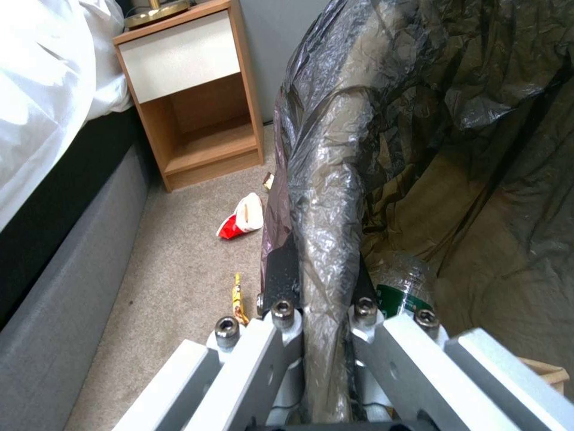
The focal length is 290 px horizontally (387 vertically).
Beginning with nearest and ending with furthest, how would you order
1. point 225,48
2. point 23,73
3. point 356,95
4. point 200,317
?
point 356,95 < point 23,73 < point 200,317 < point 225,48

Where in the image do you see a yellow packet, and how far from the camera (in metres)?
(240, 299), 0.647 metres

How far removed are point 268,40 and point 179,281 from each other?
0.821 meters

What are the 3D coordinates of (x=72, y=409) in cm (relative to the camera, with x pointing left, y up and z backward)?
(37.2, -25.1, -51.2)

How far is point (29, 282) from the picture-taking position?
47.5 centimetres

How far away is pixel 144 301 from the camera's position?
0.735 m

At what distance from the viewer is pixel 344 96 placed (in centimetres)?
12.4

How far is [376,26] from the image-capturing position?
0.127 m

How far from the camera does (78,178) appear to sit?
624 mm

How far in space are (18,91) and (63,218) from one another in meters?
0.174

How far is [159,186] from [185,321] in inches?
22.62

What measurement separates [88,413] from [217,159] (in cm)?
70.5

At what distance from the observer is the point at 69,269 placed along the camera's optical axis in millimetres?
530

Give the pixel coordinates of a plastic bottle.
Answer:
[399, 281]

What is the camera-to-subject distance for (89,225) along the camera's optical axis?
60.1 centimetres

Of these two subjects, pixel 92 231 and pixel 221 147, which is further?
pixel 221 147

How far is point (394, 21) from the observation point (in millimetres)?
125

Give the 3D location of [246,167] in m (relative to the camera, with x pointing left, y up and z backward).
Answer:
(0.146, 0.143, -1.113)

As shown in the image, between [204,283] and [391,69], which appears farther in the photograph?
[204,283]
